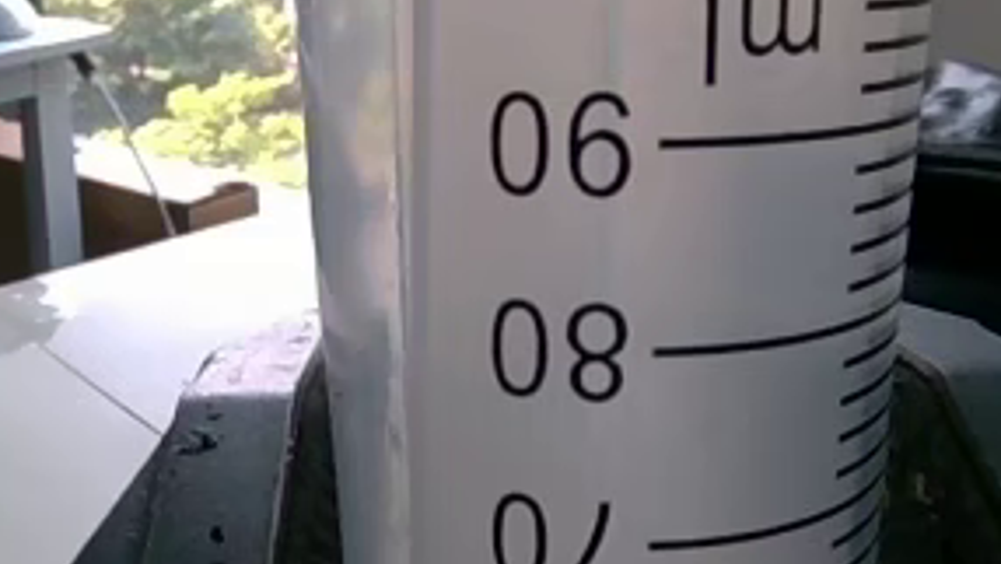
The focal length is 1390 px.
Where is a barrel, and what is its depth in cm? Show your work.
Pixel: (642, 327)
Opposite edges: (323, 294), (901, 294)
Span in the image = 901 - 323 = 578 px
Physical span ≈ 3.0 cm
Distance = focal length · physical span / span in the image = 1390 · 3.0 / 578 = 7.2 cm
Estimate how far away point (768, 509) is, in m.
0.070
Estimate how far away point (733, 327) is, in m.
0.066
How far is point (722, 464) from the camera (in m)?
0.068
